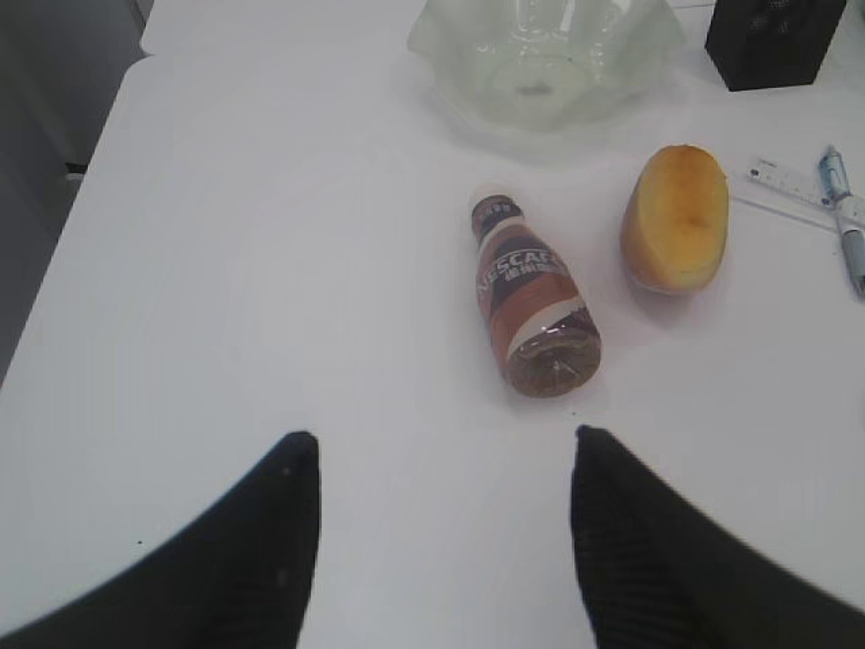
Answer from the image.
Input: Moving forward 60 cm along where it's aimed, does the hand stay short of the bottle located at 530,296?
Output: nope
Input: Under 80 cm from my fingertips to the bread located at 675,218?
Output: yep
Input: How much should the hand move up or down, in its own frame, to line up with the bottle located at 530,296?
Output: 5.6 cm down
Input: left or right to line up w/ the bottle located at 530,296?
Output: right
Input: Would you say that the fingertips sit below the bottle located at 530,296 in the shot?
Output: yep
